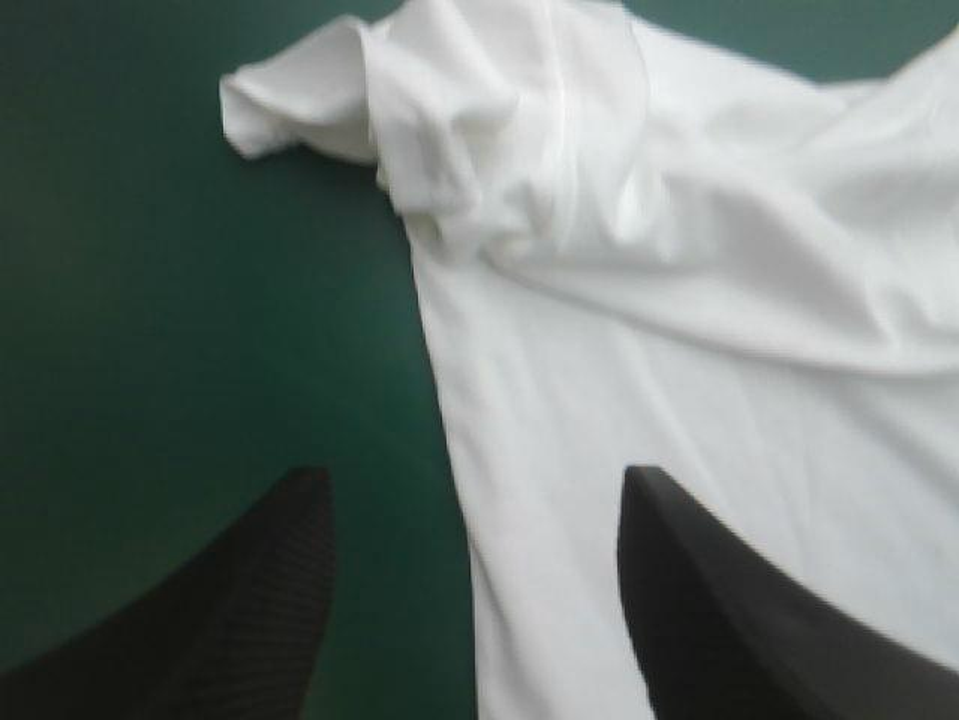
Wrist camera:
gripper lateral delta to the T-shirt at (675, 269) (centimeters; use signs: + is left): -7.6
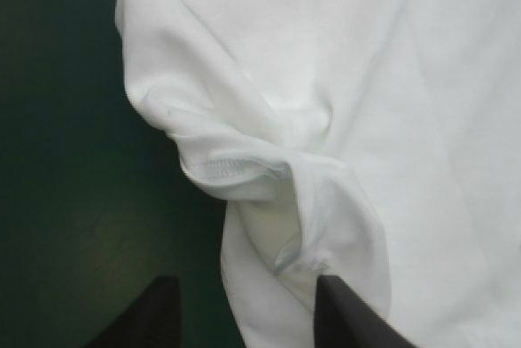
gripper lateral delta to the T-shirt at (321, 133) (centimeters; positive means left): -3.2
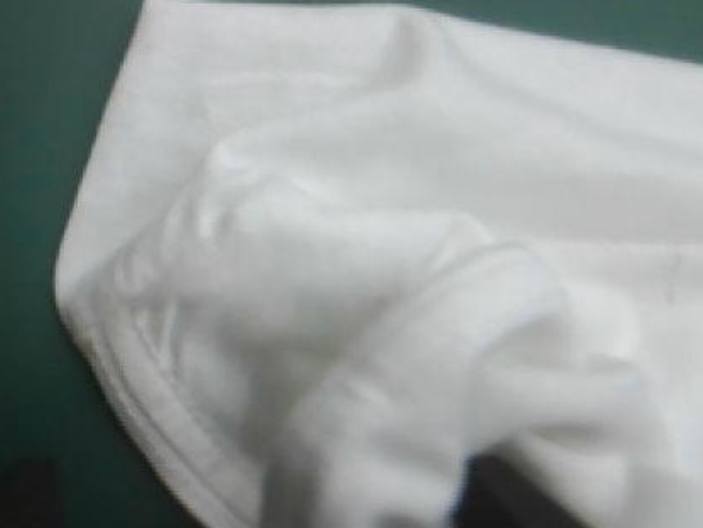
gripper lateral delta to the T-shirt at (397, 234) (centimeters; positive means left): -2.0
